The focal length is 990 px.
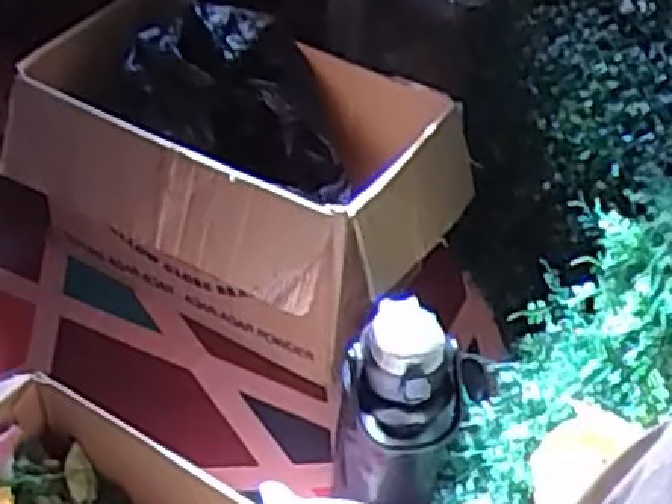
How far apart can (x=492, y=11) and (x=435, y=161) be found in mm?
379

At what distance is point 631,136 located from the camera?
106.9 centimetres

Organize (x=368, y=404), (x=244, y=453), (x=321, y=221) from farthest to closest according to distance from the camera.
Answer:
(x=244, y=453) → (x=321, y=221) → (x=368, y=404)

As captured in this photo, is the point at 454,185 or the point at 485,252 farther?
the point at 485,252

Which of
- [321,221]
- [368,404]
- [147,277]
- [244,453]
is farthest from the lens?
[147,277]

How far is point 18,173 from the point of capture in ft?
4.008

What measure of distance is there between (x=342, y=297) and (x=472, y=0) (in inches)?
17.94

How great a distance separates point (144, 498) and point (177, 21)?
612mm

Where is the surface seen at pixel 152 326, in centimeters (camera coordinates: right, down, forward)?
(-24.5, 9.9, 132.0)

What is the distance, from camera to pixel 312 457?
114.3cm

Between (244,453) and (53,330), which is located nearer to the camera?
(244,453)

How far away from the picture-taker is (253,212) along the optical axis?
1.077 meters

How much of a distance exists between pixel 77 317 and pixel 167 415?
0.184 meters

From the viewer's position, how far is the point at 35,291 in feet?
4.323

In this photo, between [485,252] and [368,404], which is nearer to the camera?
[368,404]

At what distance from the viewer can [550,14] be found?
1242 mm

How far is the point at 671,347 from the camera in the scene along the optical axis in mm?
834

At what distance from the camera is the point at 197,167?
108.3cm

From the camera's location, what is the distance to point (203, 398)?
1.221 metres

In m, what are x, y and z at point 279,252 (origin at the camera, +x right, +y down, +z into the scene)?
(-0.061, 0.000, 1.073)

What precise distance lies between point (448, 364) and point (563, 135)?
377mm

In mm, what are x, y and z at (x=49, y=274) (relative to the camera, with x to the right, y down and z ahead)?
(-399, 32, 1377)

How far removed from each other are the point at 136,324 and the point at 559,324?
1.842ft
